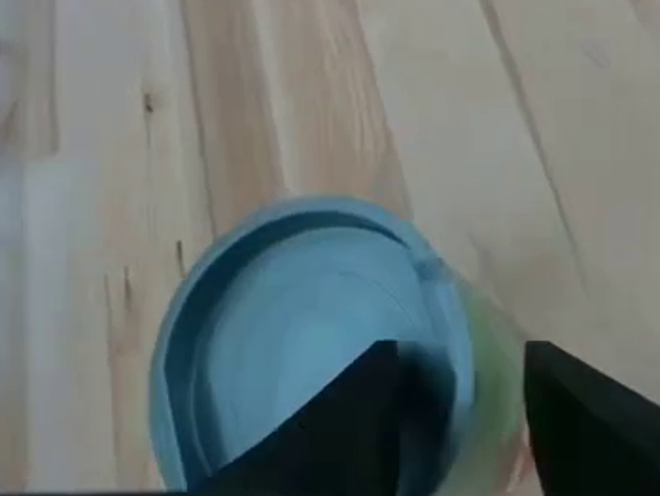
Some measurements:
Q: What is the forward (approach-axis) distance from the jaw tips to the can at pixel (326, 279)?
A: That'd be 19 millimeters.
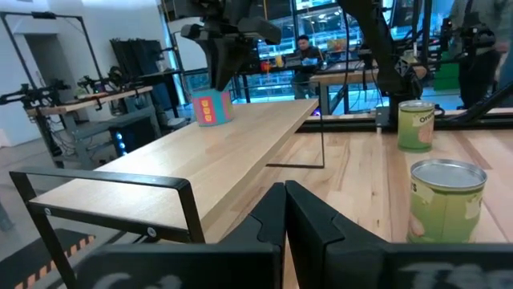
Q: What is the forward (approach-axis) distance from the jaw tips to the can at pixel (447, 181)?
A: That'd be 144 millimeters.
